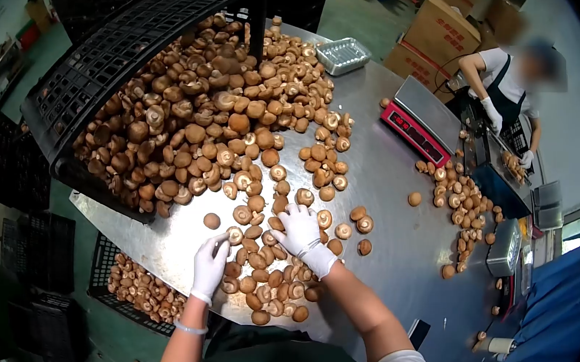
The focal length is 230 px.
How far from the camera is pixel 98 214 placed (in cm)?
47.3

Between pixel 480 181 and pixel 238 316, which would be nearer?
pixel 238 316

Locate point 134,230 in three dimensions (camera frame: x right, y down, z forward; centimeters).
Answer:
(-41.5, 13.0, 48.7)

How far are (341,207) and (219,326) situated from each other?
0.742 meters

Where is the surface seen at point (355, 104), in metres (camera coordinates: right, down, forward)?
(0.239, -0.276, 0.756)

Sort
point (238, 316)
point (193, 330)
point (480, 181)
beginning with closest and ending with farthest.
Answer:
1. point (193, 330)
2. point (238, 316)
3. point (480, 181)

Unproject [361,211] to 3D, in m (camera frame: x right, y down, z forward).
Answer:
(0.188, 0.078, 0.565)

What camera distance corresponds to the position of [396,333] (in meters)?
0.284

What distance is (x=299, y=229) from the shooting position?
46.6 centimetres

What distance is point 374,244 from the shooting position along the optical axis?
0.570 metres

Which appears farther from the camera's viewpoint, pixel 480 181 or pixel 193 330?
pixel 480 181

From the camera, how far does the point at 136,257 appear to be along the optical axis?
457mm

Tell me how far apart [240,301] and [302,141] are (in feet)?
1.539

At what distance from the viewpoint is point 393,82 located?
893mm

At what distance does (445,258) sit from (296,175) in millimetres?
588

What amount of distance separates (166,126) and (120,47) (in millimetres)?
237

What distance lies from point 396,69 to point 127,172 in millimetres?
2297

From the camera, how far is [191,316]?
331 mm

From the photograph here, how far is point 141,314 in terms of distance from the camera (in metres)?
0.663

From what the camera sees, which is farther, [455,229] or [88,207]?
[455,229]

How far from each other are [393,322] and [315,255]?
20.5 cm

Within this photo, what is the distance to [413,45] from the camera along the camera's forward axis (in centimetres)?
152.0

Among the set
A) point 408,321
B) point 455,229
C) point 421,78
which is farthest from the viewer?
point 421,78
